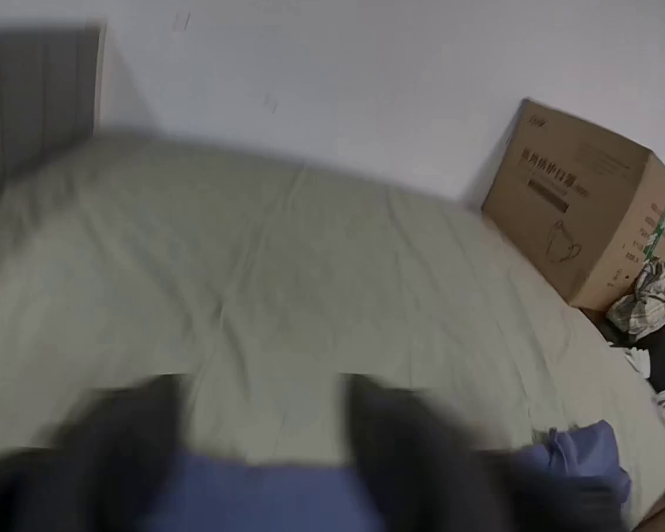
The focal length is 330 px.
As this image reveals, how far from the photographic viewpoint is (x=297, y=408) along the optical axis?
0.34 meters

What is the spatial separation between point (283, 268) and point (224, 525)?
1.267 ft

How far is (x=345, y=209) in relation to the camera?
0.82 meters

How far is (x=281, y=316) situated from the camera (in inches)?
17.48

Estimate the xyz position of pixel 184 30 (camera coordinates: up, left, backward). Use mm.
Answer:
(722, 423, -766)

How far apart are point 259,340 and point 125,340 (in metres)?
0.16

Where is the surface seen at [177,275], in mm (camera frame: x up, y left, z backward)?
(-16, 217, -434)

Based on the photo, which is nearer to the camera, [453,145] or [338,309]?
[338,309]

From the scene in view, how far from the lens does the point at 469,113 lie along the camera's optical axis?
3.566 feet

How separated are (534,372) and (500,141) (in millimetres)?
974

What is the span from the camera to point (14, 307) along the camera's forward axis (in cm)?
26.9

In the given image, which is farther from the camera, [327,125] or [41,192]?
[327,125]

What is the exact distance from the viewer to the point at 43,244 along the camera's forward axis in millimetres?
364

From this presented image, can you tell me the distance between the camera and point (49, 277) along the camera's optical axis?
33.0 centimetres

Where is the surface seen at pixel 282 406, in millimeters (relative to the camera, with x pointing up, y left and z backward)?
(-151, 48, -334)

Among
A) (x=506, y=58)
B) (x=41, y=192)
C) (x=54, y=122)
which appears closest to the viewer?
(x=41, y=192)

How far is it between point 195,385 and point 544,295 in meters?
0.88

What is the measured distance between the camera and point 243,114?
96.7 centimetres

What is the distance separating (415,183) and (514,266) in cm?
49.4

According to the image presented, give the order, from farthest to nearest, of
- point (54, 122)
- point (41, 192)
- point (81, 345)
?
point (54, 122) → point (41, 192) → point (81, 345)

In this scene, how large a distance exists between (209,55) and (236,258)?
0.74 metres

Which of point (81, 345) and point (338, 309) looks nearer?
point (81, 345)

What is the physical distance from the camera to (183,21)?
29.52 inches
